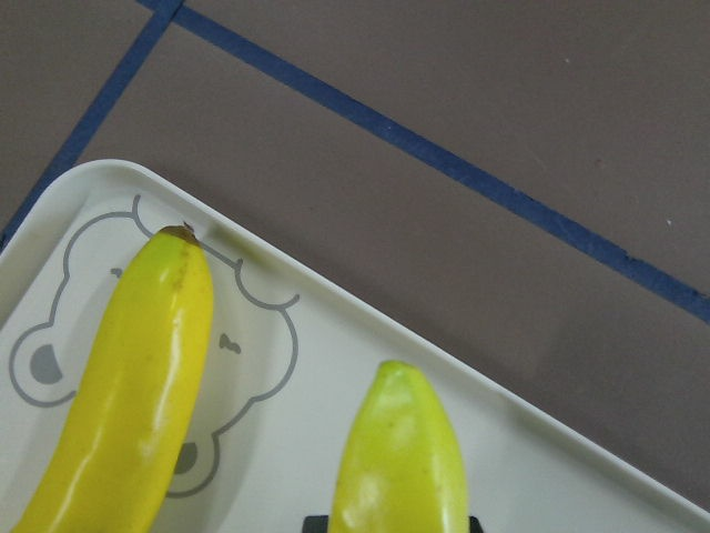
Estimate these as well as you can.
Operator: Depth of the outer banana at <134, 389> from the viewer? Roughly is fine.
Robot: roughly 182 mm
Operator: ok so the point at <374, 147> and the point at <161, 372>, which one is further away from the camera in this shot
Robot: the point at <374, 147>
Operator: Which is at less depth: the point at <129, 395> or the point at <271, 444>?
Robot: the point at <129, 395>
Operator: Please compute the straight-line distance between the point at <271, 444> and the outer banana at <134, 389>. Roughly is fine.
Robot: roughly 60 mm
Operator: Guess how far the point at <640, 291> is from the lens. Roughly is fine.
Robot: roughly 214 mm
